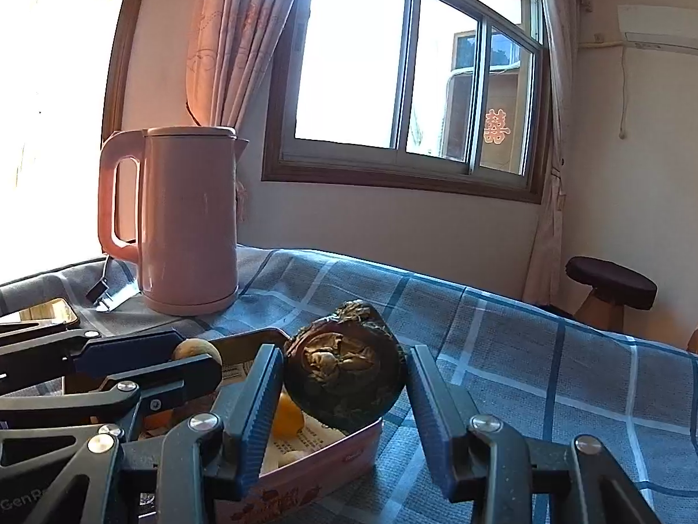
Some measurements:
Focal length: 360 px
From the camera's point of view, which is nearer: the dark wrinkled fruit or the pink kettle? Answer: Looks like the dark wrinkled fruit.
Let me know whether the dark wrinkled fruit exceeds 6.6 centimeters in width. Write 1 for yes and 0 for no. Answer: 0
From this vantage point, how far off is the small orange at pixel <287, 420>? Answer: Around 24.0 centimeters.
